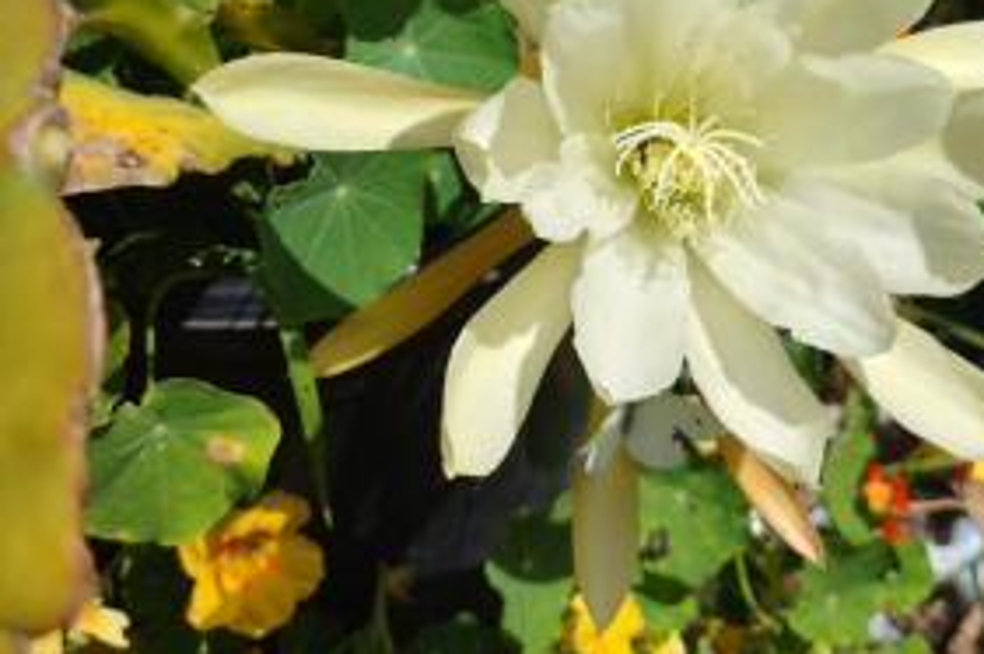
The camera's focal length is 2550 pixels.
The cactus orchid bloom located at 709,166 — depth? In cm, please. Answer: 51.5 cm.
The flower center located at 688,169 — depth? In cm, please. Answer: 51.7 cm.
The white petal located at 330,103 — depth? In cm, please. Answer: 50.5 cm.
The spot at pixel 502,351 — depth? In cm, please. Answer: 50.3 cm.
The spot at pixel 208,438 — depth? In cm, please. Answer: 56.6 cm.
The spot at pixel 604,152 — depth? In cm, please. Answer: 51.4 cm.
